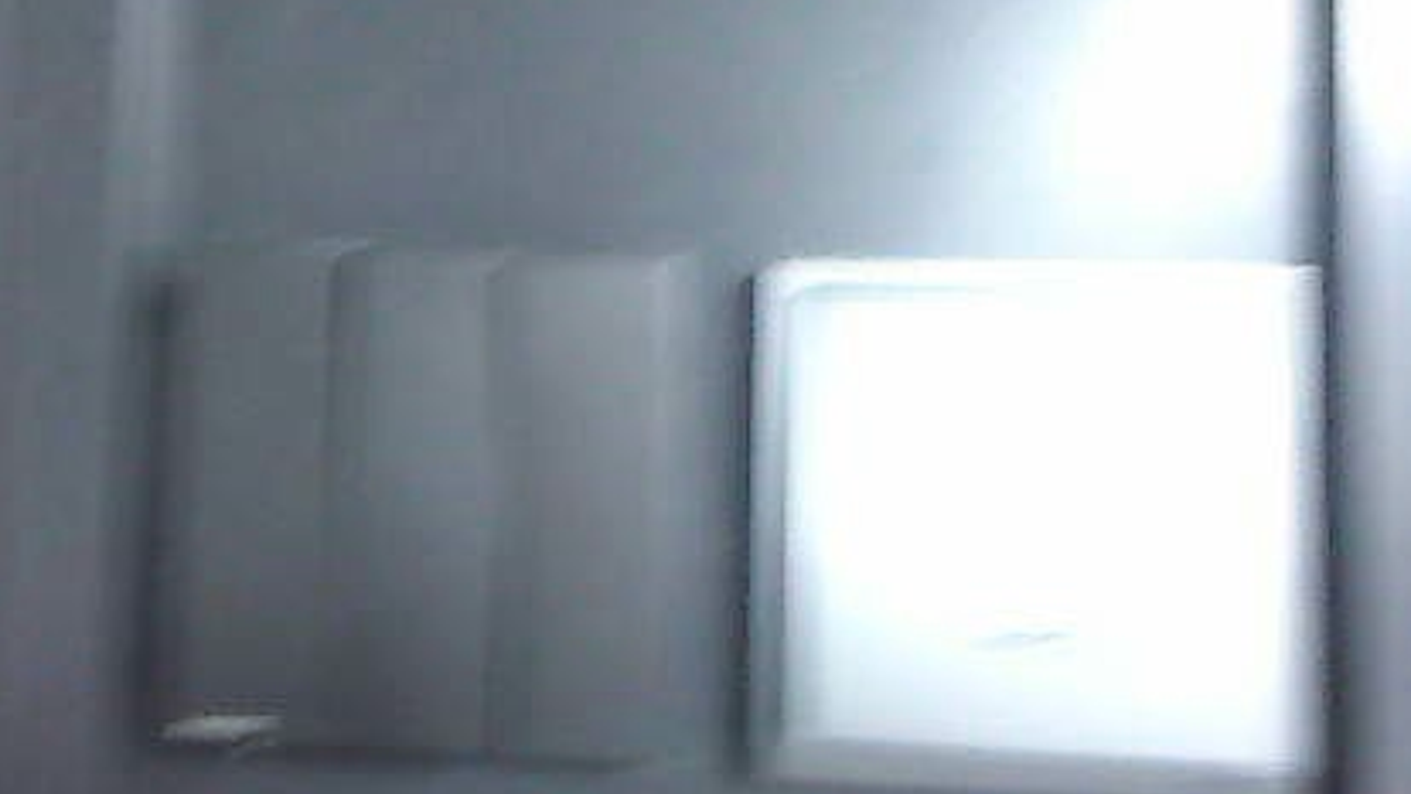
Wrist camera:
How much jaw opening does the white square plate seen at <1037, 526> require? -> 0.111 m or so.
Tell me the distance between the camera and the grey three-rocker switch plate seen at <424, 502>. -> About 0.312 m from the camera.
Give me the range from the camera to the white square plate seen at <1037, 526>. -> That's 0.310 m.
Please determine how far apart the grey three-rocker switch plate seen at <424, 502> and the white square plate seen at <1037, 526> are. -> Straight line: 0.123 m.
